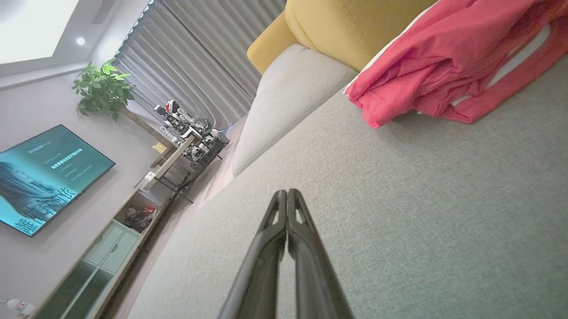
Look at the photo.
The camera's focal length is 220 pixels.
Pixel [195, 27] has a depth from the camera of 3.33 m.
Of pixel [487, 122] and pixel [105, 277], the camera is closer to pixel [487, 122].
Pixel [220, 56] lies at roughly 3.55 m from the camera.
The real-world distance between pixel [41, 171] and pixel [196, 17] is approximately 2.88 m.
